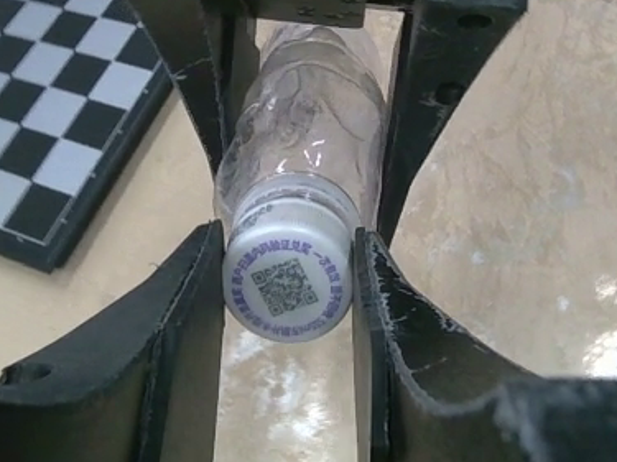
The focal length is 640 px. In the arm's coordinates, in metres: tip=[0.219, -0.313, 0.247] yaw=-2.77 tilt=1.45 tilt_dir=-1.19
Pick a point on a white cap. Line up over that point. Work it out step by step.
White cap: at (288, 277)
Spot straight below the gripper: (287, 244)
Offset right in the image ≈ 0.002 m
Offset up in the image ≈ -0.011 m
Image right, in the arm's axes = (cos(yaw), sin(yaw)) = (cos(-2.77), sin(-2.77)) = (-0.932, -0.363)
Image up, in the arm's axes = (-sin(yaw), cos(yaw)) = (0.363, -0.932)
Move = offset right × image right + offset up × image up = 0.002 × (-0.932, -0.363) + (-0.011) × (0.363, -0.932) = (-0.006, 0.010) m
Target = tip + move = (0.219, -0.313) + (-0.006, 0.010) = (0.213, -0.303) m
Length of the move = √((-0.006)² + 0.010²) = 0.012 m
Lined up already (within 0.02 m)? 0.012 < 0.02, so yes
